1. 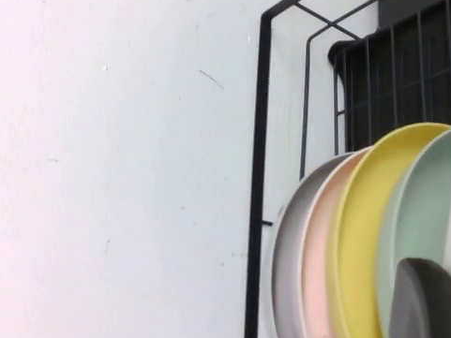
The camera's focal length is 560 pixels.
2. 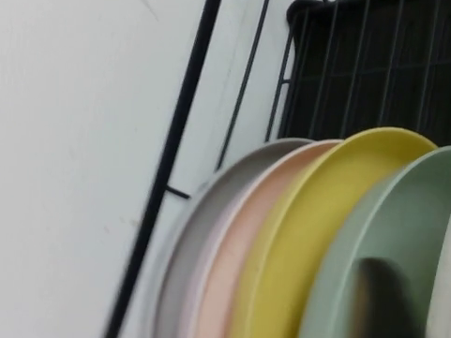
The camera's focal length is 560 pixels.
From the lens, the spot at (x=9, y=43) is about 31.1 cm away.
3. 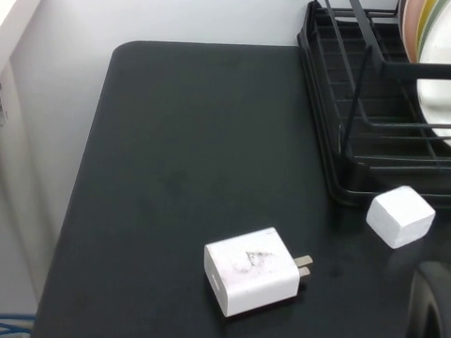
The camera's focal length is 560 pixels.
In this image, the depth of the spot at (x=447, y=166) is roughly 47.1 cm.
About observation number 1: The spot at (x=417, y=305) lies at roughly 9.2 cm from the camera.
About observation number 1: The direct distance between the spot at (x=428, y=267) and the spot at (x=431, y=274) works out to 0.4 cm.
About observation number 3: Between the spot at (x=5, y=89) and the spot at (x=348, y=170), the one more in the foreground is the spot at (x=348, y=170).
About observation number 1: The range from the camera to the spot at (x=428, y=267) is 10.6 cm.
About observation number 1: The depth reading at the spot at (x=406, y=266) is 10.7 cm.
